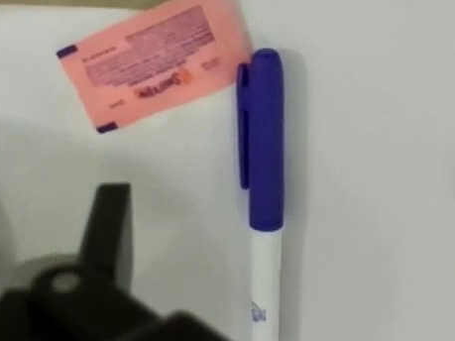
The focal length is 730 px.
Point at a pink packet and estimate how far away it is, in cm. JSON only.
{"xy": [159, 60], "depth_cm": 25.0}
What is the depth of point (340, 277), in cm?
27.3
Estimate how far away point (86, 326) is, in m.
0.10
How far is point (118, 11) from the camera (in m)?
0.25
